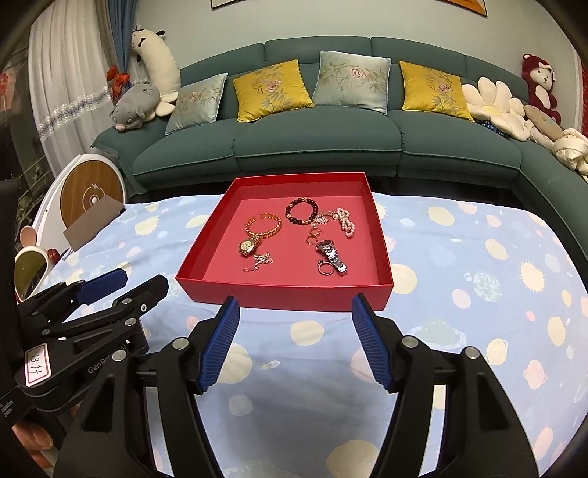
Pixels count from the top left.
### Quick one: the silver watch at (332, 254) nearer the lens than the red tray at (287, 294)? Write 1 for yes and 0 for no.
0

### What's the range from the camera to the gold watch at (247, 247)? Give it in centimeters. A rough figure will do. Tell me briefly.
I'd say 31 centimetres.

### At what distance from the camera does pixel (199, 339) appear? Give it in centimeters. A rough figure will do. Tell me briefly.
8 centimetres or so.

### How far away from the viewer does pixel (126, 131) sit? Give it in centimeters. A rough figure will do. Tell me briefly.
Its depth is about 97 centimetres.

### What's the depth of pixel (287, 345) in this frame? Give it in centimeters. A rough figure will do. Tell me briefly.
Somewhere near 21 centimetres.

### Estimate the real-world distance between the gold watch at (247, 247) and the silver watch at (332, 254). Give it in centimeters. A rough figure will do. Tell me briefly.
Around 12 centimetres.

